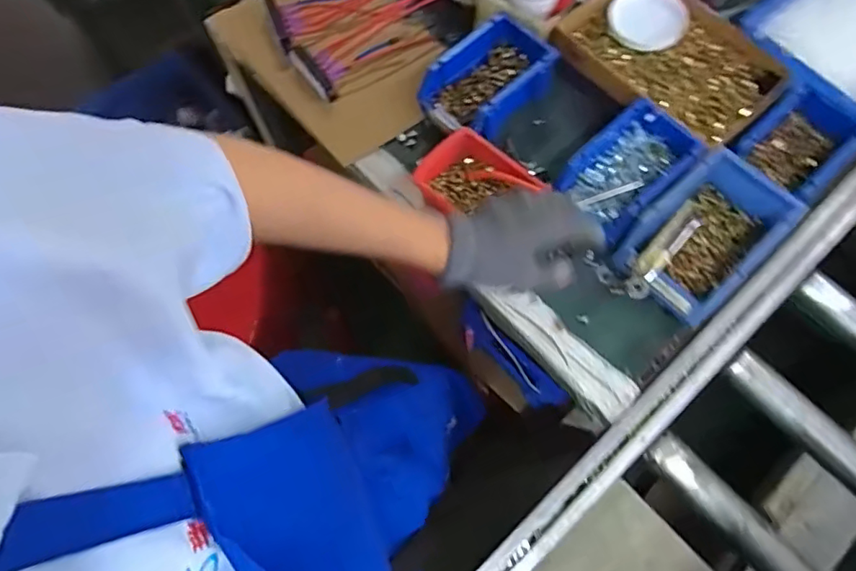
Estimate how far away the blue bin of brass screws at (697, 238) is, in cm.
64.0
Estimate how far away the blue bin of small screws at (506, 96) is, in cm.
72.7
